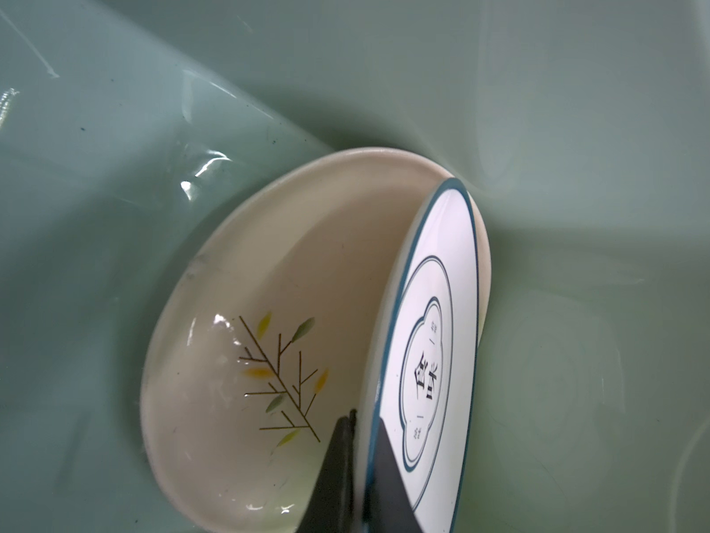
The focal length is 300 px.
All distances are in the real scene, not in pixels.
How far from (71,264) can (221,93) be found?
8.6cm

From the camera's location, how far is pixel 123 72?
0.368 ft

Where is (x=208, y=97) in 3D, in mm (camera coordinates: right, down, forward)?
(-63, -68, 127)

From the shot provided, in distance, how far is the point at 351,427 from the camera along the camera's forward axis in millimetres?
87

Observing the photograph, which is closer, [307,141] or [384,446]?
[384,446]

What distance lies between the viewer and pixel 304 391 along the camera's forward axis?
0.154 m

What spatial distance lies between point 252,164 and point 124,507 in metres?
0.154

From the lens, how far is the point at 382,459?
74mm

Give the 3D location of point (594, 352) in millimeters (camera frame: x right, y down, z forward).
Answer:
(145, 49, 179)

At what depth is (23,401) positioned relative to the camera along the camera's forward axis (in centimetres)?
11.1

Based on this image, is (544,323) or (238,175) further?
(544,323)

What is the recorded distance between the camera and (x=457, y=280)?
6.40 inches

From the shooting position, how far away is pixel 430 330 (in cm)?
14.2

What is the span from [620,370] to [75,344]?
0.266 meters

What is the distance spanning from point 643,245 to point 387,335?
15.5cm

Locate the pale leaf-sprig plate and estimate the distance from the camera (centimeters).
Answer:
(262, 351), 14.1 centimeters

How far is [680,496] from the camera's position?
0.144m

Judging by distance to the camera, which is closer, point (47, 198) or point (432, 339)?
point (47, 198)
